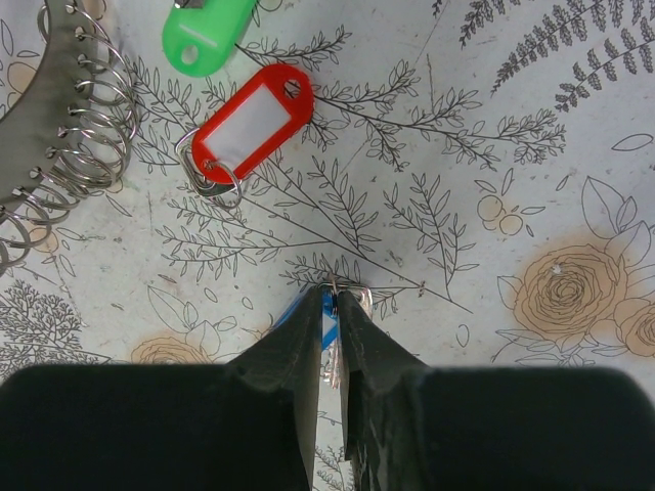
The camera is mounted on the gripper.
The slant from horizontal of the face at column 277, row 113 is 3°.
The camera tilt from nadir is 22°.
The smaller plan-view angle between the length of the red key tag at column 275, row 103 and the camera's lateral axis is 40°.
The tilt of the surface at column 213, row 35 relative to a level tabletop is 5°.
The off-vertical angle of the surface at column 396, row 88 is 90°.
